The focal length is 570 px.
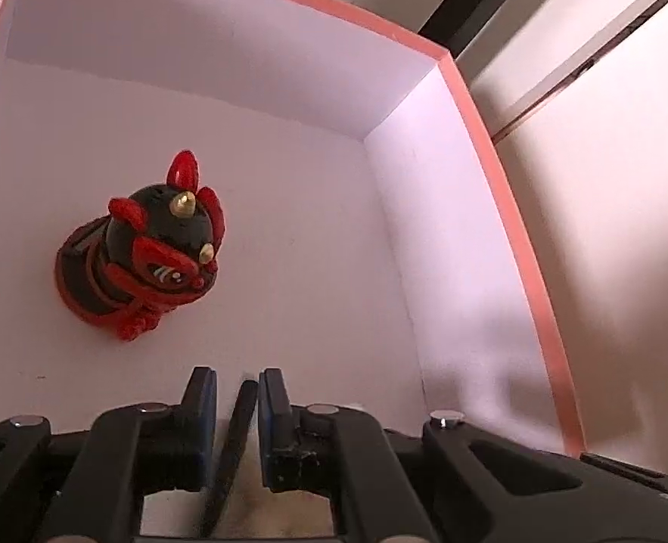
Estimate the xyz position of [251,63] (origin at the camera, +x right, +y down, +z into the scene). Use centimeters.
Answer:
(-5.6, -14.9, 38.6)

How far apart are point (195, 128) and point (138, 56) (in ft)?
0.220

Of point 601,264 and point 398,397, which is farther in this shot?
point 601,264

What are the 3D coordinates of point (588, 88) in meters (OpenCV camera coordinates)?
(0.228, -0.155, 0.446)

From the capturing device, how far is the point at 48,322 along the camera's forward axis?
27.8 cm

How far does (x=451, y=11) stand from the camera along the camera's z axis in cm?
45.1

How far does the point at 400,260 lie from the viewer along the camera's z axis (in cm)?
44.6

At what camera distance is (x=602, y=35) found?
428 millimetres

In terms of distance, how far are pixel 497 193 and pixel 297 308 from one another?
0.154 m

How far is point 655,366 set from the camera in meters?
0.399

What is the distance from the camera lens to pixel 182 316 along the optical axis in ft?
1.070

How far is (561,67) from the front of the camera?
464 millimetres

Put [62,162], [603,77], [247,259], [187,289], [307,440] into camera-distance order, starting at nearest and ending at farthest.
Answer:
[307,440]
[187,289]
[62,162]
[247,259]
[603,77]

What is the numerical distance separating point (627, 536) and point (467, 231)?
1.104ft

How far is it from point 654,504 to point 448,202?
1.147 ft

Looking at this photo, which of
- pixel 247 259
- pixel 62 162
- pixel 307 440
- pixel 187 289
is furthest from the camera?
pixel 247 259

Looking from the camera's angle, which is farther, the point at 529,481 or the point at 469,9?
the point at 469,9

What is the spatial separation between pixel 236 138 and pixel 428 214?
15.4cm

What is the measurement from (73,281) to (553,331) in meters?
0.279

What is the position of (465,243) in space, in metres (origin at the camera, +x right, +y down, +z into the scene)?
(0.092, -0.019, 0.390)

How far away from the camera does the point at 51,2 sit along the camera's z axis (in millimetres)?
293

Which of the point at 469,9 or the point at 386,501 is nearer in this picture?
the point at 386,501

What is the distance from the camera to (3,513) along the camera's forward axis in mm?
63
